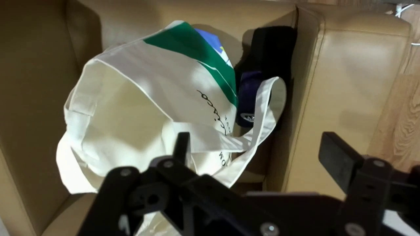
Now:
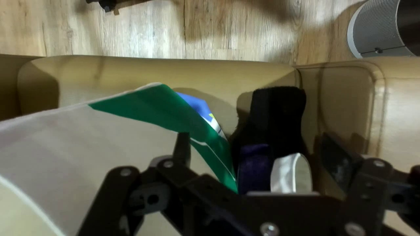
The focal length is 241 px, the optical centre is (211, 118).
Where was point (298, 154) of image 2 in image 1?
[277, 77]
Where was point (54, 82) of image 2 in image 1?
[96, 16]
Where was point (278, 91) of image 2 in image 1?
[273, 30]
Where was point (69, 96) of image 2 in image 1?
[109, 28]
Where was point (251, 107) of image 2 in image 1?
[252, 43]
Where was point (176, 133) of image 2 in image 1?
[195, 60]
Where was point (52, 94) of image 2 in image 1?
[96, 26]
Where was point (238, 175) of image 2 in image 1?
[239, 93]
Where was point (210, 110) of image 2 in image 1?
[221, 44]
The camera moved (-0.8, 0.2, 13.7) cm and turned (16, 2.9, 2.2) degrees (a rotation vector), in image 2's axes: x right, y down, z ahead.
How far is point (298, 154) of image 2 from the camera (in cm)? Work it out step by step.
Same point in image 1: (277, 77)
Lens distortion: small
With the camera's turn undone = (277, 77) rotated by (-16, -2.9, -2.2) degrees = (263, 143)
Parallax in x = 263 - 298 = -35 px
Pixels from centre = 263 - 211 = 52 px
Depth = (focal length * move right - pixels from centre * move ahead) / parallax = (241 * (-0.8) - 52 * 13.7) / (-35) = (-192.8 - 712.4) / (-35) = -905.2 / (-35) = 25.9 cm
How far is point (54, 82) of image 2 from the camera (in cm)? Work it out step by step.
Same point in image 1: (96, 16)
Lens distortion: small
With the camera's turn undone = (96, 16) rotated by (-16, -2.9, -2.2) degrees = (87, 92)
Parallax in x = 87 - 54 = 33 px
Pixels from centre = 87 - 211 = -124 px
Depth = (focal length * move right - pixels from centre * move ahead) / parallax = (241 * (-0.8) - (-124) * 13.7) / 33 = (-192.8 - (-1698.8)) / 33 = 1506 / 33 = 45.6 cm
